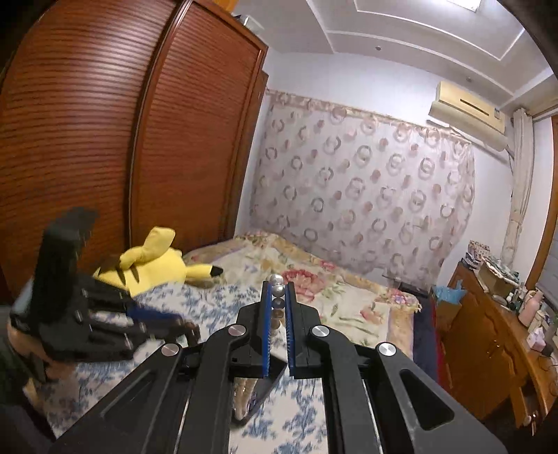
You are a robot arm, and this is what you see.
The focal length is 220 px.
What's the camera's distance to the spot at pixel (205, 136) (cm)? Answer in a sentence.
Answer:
The estimated depth of the spot at pixel (205, 136) from the camera is 104 cm.
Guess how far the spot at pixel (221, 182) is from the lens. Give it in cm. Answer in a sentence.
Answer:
Along the camera's viewing axis, the spot at pixel (221, 182) is 131 cm out.
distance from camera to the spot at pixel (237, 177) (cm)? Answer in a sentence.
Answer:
The z-distance from the camera to the spot at pixel (237, 177) is 147 cm.
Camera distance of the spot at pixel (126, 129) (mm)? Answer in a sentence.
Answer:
Along the camera's viewing axis, the spot at pixel (126, 129) is 646 mm out.
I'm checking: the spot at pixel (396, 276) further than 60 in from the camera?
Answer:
Yes
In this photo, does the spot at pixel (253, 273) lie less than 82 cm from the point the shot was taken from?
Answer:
No
